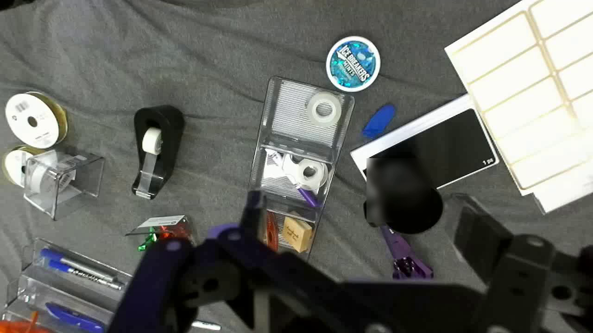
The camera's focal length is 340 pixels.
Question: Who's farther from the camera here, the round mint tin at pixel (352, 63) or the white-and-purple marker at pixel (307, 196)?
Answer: white-and-purple marker

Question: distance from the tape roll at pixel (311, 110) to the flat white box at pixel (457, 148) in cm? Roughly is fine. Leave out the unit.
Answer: 24

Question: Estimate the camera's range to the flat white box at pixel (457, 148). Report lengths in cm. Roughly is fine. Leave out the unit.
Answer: 55

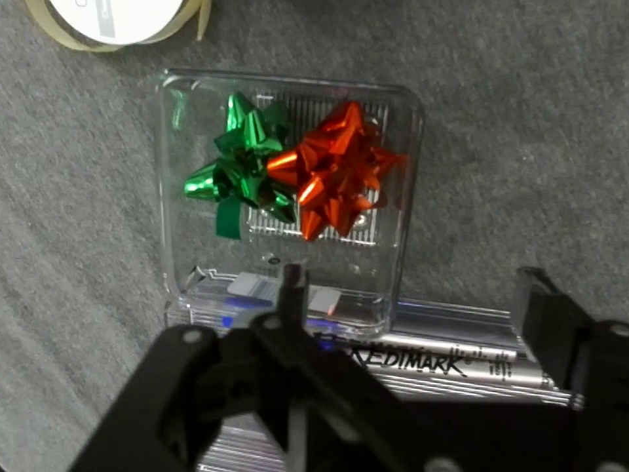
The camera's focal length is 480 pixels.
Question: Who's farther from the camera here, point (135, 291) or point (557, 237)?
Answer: point (135, 291)

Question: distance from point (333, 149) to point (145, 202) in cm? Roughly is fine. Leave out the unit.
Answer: 14

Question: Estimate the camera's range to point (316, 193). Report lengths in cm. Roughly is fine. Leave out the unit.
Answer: 22

